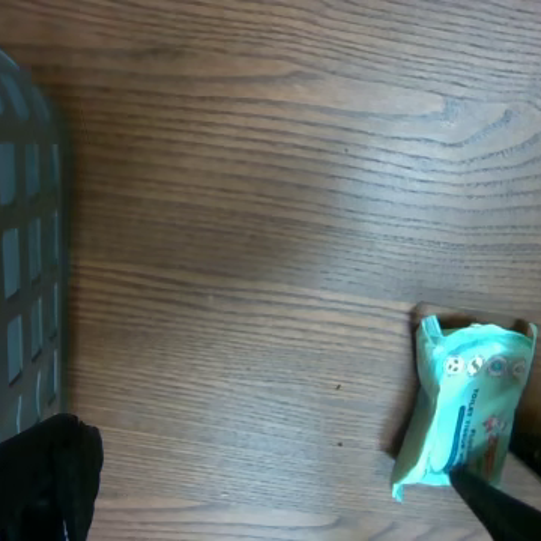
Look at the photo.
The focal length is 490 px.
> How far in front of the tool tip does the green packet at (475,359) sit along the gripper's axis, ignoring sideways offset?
Approximately 6.5 inches
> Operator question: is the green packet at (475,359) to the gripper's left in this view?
No
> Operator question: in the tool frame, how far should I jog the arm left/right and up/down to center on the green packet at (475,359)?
3.6 inches to the right and 3.9 inches down
